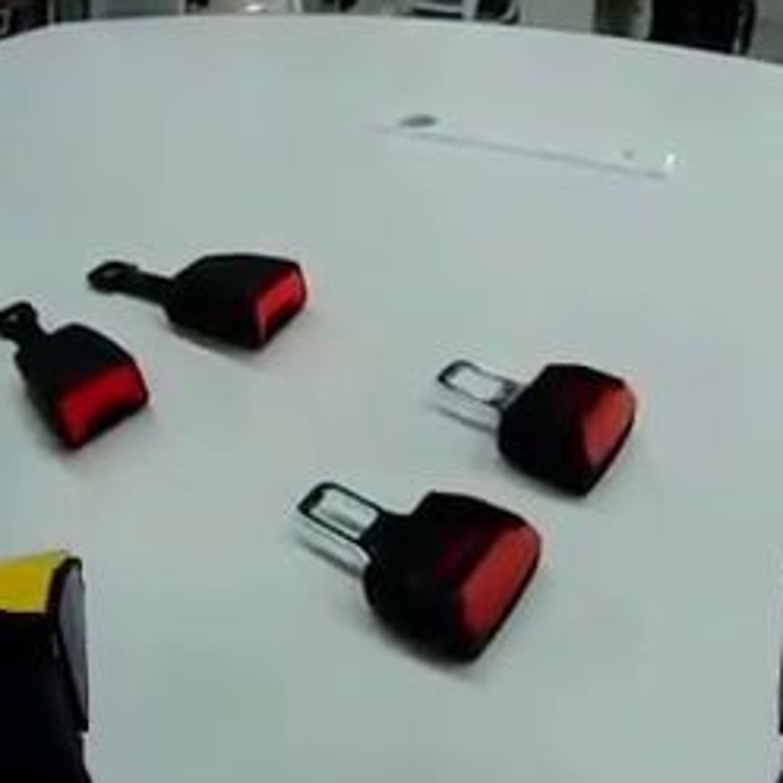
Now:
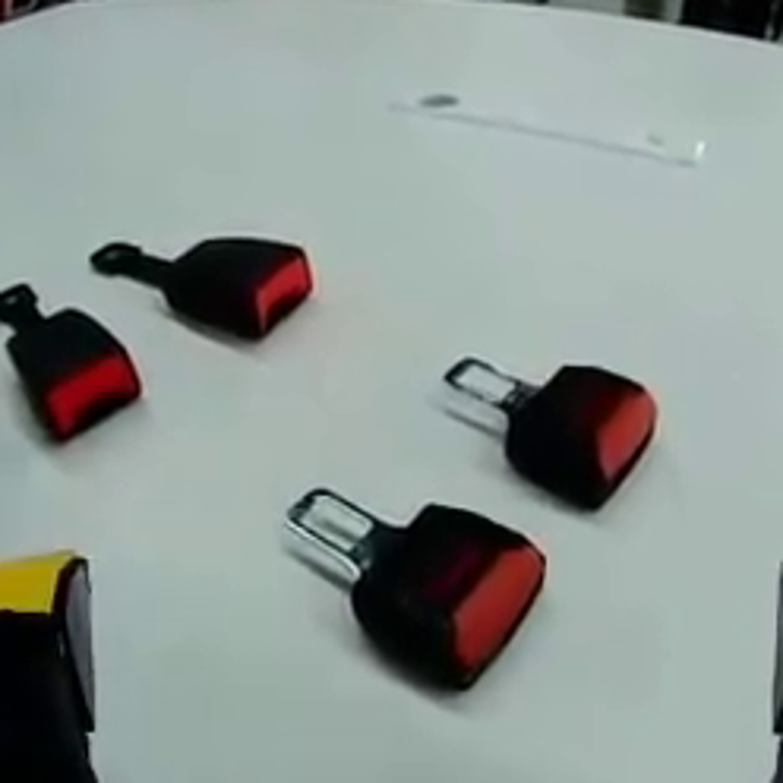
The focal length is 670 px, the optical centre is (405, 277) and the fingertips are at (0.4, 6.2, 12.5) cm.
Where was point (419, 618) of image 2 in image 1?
[430, 596]
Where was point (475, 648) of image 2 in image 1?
[481, 620]
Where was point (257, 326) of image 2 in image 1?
[256, 336]
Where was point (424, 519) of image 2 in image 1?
[427, 506]
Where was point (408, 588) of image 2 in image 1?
[417, 569]
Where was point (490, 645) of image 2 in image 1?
[494, 618]
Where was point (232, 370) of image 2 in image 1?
[232, 379]
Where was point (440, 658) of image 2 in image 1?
[449, 630]
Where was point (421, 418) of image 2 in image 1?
[415, 417]
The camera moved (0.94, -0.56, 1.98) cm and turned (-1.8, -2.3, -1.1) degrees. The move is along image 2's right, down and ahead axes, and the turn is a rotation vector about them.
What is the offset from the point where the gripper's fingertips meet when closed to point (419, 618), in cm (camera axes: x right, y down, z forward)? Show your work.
Match in image 1: (430, 596)
Lens distortion: too large to triangulate
Depth by eye ≈ 18.3 cm
Right of the camera ≈ 0.4 cm
Down from the camera ≈ 10.3 cm
From the fingertips = (right, down, depth) - fingertips = (0.4, 10.3, 18.3) - (0.4, 6.2, 12.5) = (0.0, 4.1, 5.8) cm
Would the fingertips close on that exact spot? no
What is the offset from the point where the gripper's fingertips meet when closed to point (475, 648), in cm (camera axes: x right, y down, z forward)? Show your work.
Match in image 1: (481, 620)
Lens distortion: too large to triangulate
Depth by eye ≈ 17.8 cm
Right of the camera ≈ 2.1 cm
Down from the camera ≈ 11.2 cm
From the fingertips = (right, down, depth) - fingertips = (2.1, 11.2, 17.8) - (0.4, 6.2, 12.5) = (1.7, 5.0, 5.3) cm
Would the fingertips close on that exact spot? no
